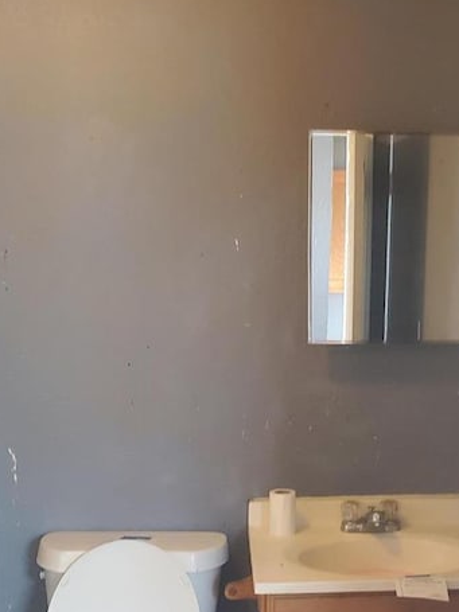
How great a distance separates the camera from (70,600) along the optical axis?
2.01 metres

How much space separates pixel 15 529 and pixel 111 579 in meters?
0.37

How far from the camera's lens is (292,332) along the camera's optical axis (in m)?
2.27

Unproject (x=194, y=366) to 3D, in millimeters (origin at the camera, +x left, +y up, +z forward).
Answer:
(90, -160, 2269)

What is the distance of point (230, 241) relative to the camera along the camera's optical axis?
2266 mm

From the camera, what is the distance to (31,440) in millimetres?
2265

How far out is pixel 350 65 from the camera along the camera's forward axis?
2.26 meters

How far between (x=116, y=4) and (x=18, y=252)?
2.16 feet

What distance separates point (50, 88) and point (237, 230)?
0.57m

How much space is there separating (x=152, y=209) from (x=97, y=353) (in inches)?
15.6

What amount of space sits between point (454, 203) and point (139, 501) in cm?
111

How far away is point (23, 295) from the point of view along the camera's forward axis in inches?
89.3

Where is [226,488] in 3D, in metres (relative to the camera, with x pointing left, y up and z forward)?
(0.01, -0.49, 2.26)

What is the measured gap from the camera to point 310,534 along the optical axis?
216cm

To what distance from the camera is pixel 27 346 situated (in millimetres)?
2265

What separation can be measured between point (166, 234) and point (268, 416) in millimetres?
539

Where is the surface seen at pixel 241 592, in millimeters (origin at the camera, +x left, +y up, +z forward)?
(-27, -681, 2005)

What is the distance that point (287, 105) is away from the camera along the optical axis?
2267 millimetres
